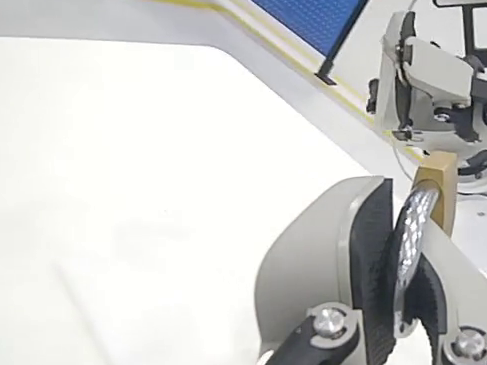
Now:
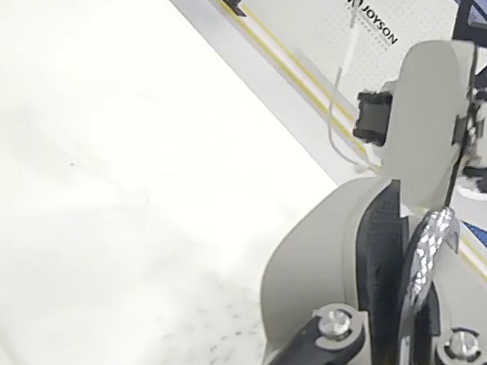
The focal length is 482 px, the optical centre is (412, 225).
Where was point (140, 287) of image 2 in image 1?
[220, 305]
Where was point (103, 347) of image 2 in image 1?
[185, 355]
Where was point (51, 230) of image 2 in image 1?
[143, 259]
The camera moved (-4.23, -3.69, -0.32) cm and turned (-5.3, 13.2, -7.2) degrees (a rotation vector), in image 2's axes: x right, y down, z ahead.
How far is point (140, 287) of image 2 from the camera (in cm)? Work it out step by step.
Match in image 1: (220, 305)
Lens distortion: too large to triangulate
Depth by eye ≈ 32.1 cm
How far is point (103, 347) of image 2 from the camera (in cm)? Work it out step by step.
Match in image 1: (185, 355)
Lens distortion: too large to triangulate
Depth by eye ≈ 27.4 cm
